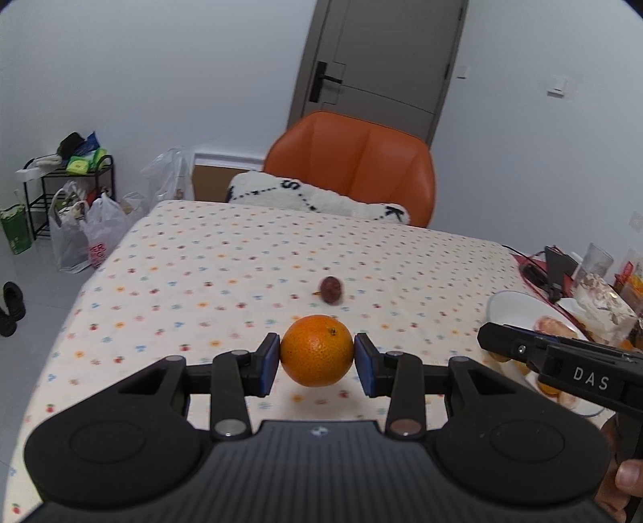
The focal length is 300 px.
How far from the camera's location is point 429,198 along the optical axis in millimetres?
700

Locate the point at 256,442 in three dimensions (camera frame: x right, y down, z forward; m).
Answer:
(-0.013, 0.036, 0.054)

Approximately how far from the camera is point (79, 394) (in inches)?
5.71

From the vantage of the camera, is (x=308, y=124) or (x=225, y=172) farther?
(x=225, y=172)

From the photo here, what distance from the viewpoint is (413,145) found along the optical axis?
74.0 cm

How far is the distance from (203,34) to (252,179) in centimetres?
111.2

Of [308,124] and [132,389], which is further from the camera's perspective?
[308,124]

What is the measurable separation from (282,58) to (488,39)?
3.678 ft

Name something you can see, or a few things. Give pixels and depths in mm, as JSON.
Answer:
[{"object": "dark red fruit", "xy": [332, 289], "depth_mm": 293}, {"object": "dotted tablecloth", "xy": [209, 273], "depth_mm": 298}, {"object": "white plate", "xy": [503, 306], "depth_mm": 314}]

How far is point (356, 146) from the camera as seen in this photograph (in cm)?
78.6

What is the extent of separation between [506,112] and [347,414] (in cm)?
144.8

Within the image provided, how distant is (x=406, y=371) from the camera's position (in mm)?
91

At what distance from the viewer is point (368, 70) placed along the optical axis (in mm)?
1353

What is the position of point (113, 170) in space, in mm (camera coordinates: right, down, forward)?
(-1186, -568, 1360)

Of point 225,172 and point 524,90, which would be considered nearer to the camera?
point 524,90

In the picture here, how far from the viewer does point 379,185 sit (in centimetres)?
78.3

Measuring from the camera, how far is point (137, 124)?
1.277m

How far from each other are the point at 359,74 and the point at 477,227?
1006mm
